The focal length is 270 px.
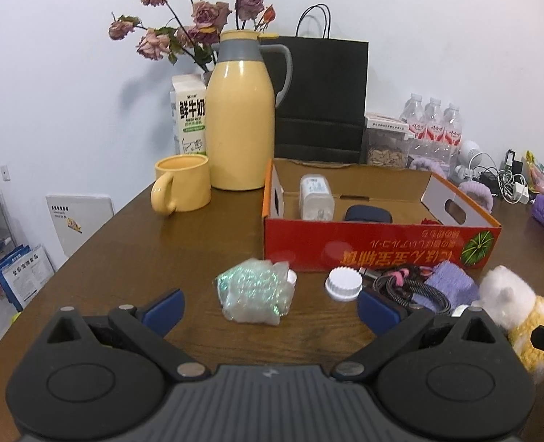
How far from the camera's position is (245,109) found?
0.457 m

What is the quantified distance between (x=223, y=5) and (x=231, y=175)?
0.359 meters

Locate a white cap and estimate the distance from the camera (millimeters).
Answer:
(344,283), 272 millimeters

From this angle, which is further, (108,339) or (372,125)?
(372,125)

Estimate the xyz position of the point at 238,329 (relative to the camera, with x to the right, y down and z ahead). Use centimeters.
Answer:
(-3.1, 10.1, 23.7)

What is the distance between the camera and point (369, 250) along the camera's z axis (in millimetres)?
291

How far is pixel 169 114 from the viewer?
2.359ft

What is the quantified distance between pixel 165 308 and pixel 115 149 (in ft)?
2.858

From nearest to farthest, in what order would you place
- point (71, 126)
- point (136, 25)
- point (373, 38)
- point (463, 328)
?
point (463, 328) → point (136, 25) → point (373, 38) → point (71, 126)

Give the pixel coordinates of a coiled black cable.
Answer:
(411,288)

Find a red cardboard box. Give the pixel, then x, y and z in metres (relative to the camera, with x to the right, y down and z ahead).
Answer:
(378, 248), at (0.121, 0.031, 0.289)

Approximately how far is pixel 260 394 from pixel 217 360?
0.179 metres

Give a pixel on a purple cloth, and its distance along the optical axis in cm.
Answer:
(451, 283), 26.1 cm

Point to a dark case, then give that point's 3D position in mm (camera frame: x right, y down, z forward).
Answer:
[368, 214], at (145, -11, 388)

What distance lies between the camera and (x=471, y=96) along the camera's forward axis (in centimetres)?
58.0

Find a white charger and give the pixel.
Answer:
(520, 191)

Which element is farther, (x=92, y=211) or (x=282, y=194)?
(x=92, y=211)

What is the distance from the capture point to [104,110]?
2.367 ft

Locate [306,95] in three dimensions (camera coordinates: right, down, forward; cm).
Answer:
(7.8, -28.6, 57.0)

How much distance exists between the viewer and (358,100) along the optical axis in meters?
0.546

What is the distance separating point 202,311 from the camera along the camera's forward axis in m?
0.255

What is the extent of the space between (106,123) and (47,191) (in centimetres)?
51.2

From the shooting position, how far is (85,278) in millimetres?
282
